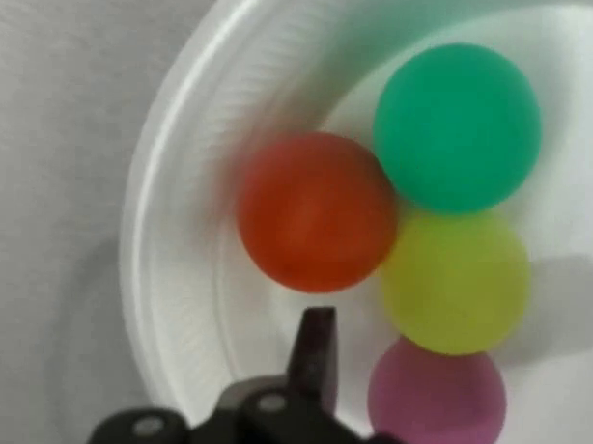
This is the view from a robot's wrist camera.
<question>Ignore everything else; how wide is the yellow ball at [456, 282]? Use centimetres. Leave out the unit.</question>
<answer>3.7</answer>
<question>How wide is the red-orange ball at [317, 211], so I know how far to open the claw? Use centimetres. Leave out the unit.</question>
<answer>3.6</answer>
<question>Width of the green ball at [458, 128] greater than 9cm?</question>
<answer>no</answer>
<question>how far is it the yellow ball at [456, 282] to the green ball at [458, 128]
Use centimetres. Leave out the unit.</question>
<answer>3.9</answer>
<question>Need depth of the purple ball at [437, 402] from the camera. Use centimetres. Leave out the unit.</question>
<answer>18.7</answer>
